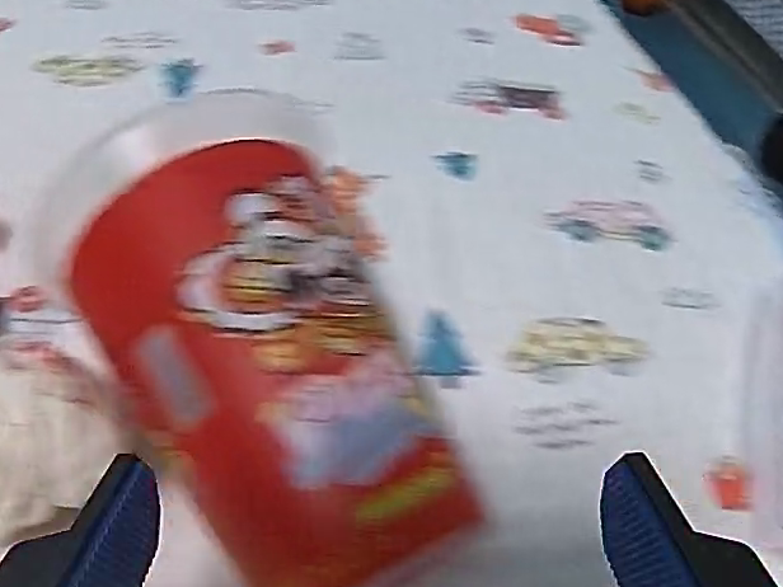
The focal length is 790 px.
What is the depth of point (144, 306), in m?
0.166
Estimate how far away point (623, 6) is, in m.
1.150
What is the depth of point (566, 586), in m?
0.201
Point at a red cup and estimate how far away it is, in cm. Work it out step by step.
Pixel: (196, 242)
Edge pixels: (141, 424), (370, 281)
Apparent size = √((370 − 141)² + (424 − 281)²) = 270 px
Real size ≈ 6.2 cm
Distance from the camera = focal length × real size ÷ apparent size = 790 × 6.2 ÷ 270 = 18.1 cm
